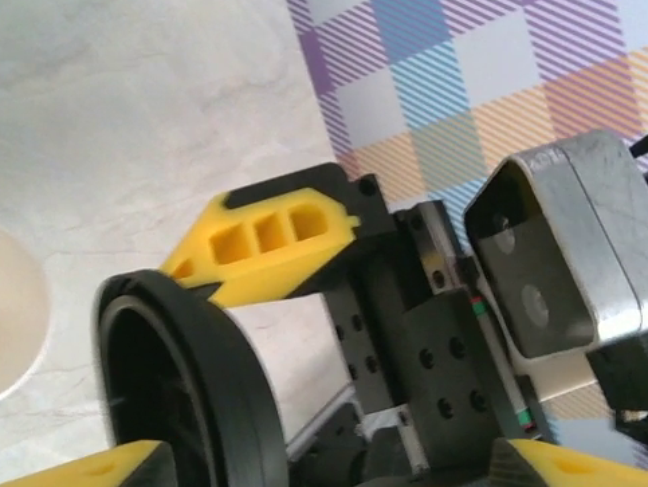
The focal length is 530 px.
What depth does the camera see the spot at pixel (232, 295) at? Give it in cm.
It's about 16.2 centimeters away.
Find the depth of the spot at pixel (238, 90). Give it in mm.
It's about 565 millimeters away.
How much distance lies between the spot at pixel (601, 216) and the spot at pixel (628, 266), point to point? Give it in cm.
Estimated: 1.1 centimeters.
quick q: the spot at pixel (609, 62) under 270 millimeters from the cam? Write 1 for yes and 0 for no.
0
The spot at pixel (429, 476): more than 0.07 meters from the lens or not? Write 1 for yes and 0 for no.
1
